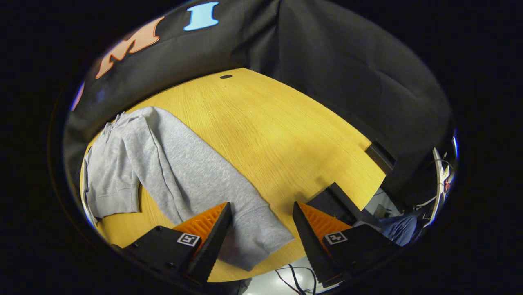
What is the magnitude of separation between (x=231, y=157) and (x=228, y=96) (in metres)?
0.240

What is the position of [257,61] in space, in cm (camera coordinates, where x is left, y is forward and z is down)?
(2.5, 60.7, -59.8)

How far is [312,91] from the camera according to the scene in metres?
0.665

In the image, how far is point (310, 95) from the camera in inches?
27.12

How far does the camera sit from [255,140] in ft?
0.738

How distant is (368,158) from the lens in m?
0.199

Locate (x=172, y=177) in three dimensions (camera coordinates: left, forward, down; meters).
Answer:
(0.137, 0.161, 0.047)

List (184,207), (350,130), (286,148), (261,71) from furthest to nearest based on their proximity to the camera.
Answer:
1. (261,71)
2. (350,130)
3. (286,148)
4. (184,207)

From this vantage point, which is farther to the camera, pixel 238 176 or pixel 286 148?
pixel 286 148

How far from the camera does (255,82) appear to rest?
1.334ft

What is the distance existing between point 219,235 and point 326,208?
13.0cm

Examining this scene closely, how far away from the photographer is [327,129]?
24.7cm

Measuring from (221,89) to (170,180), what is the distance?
1.197 feet

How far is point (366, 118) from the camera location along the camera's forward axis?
1.699ft

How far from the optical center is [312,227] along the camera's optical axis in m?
0.082

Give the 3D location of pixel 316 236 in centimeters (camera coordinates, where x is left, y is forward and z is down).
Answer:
(-3.9, 6.8, 6.9)

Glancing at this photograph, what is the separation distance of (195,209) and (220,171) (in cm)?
7.1

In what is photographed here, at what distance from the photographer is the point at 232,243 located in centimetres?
11.2

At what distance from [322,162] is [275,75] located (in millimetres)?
795

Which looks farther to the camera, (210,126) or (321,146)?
(210,126)

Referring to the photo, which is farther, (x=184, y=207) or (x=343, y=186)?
(x=343, y=186)

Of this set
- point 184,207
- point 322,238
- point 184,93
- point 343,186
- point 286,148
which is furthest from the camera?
point 184,93

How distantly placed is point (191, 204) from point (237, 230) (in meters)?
0.071
